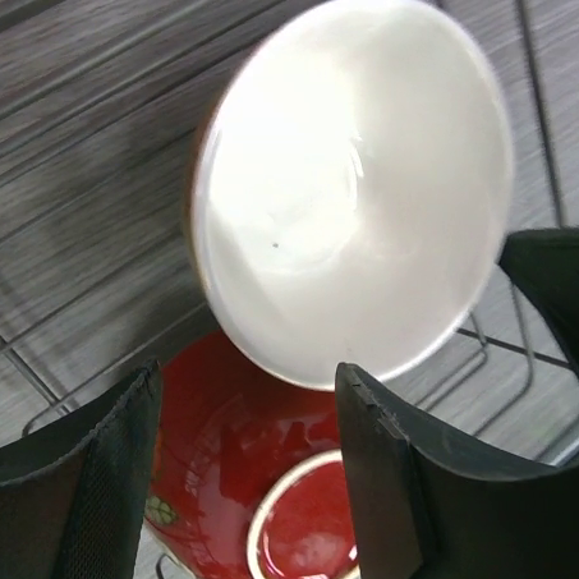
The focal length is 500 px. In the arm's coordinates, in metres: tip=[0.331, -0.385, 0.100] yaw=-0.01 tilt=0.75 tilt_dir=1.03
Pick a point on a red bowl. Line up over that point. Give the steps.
Red bowl: pixel (247, 504)
Where the gripper would land: (173, 309)
Offset right in the picture ≈ 0.000 m
Offset up in the picture ≈ -0.050 m
Picture right, in the arm's axes = (cos(yaw), sin(yaw)) = (cos(-0.01), sin(-0.01)) = (1.000, -0.010)
Picture up, in the arm's axes = (-sin(yaw), cos(yaw)) = (0.010, 1.000)
Move = offset right × picture right + offset up × picture up = 0.000 × (1.000, -0.010) + (-0.050) × (0.010, 1.000) = (-0.001, -0.050) m
Goal = tip + move = (0.331, -0.385) + (-0.001, -0.050) = (0.330, -0.435) m
Distance to move = √((-0.001)² + (-0.050)²) = 0.050 m
Lined up before the move (within 0.02 m)? 0.050 ≥ 0.02, so no
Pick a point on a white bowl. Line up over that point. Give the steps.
White bowl: pixel (353, 178)
Where the gripper would land: (173, 309)
Offset right in the picture ≈ 0.063 m
Offset up in the picture ≈ 0.057 m
Picture right, in the arm's axes = (cos(yaw), sin(yaw)) = (cos(-0.01), sin(-0.01)) = (1.000, -0.010)
Picture up, in the arm's axes = (-sin(yaw), cos(yaw)) = (0.010, 1.000)
Move = offset right × picture right + offset up × picture up = 0.063 × (1.000, -0.010) + 0.057 × (0.010, 1.000) = (0.064, 0.056) m
Goal = tip + move = (0.331, -0.385) + (0.064, 0.056) = (0.395, -0.329) m
Distance to move = √(0.064² + 0.056²) = 0.085 m
Lined up before the move (within 0.02 m)? 0.085 ≥ 0.02, so no
